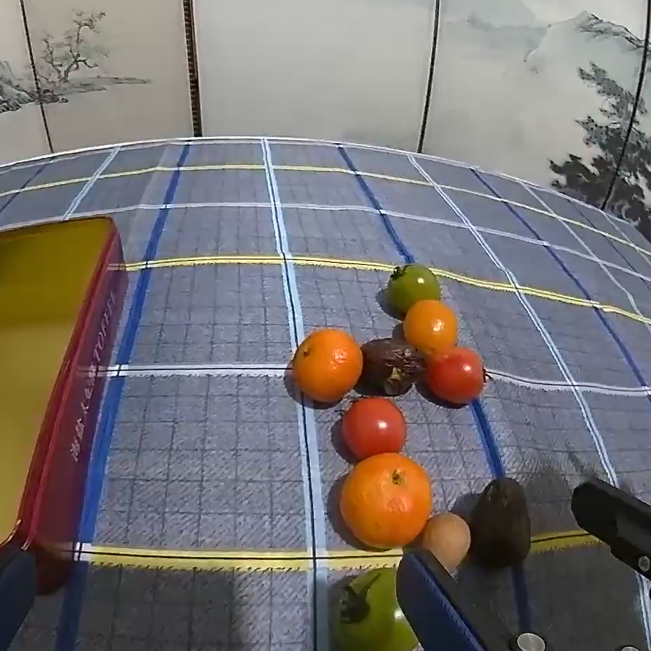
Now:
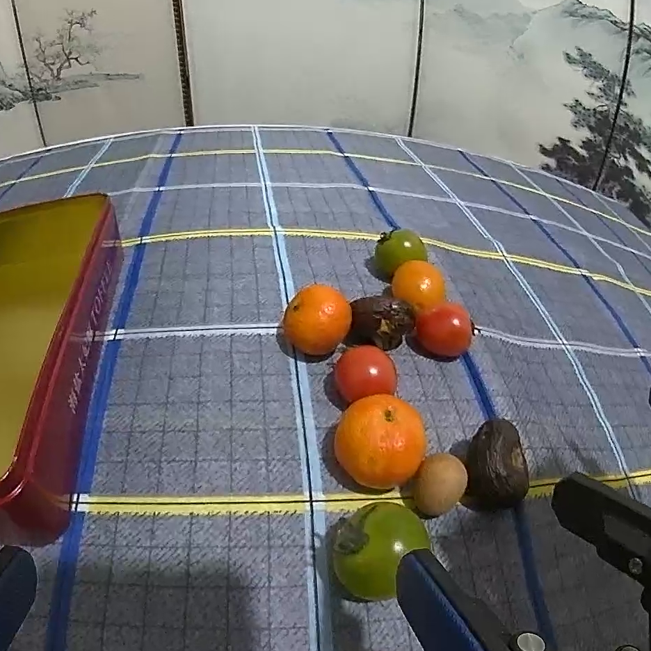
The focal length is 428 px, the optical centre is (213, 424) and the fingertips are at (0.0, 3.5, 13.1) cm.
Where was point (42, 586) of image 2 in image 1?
[46, 633]
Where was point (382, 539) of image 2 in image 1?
[383, 609]
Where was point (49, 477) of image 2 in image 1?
[51, 526]
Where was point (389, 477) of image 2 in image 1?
[394, 539]
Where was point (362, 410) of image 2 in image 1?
[370, 471]
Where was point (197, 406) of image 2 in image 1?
[201, 454]
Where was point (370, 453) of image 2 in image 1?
[376, 518]
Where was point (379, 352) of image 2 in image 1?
[389, 404]
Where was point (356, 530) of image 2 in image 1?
[358, 600]
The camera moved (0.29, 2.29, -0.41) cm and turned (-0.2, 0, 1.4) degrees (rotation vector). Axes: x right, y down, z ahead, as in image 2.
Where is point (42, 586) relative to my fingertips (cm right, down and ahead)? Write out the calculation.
In image 1: (46, 633)
Lens distortion: too large to triangulate
Depth by eye ≈ 16.2 cm
Right of the camera ≈ -7.3 cm
Down from the camera ≈ 6.9 cm
From the fingertips = (right, down, depth) − fingertips = (-7.3, 6.9, 16.2) − (0.0, 3.5, 13.1) = (-7.3, 3.4, 3.1) cm
Is that point where the fingertips would close? no
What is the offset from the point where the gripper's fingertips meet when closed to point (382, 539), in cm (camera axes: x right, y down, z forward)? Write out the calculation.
In image 1: (383, 609)
Lens distortion: too large to triangulate
Depth by eye ≈ 13.4 cm
Right of the camera ≈ 5.7 cm
Down from the camera ≈ 3.9 cm
From the fingertips = (right, down, depth) − fingertips = (5.7, 3.9, 13.4) − (0.0, 3.5, 13.1) = (5.7, 0.4, 0.3) cm
Is that point where the fingertips would close? no
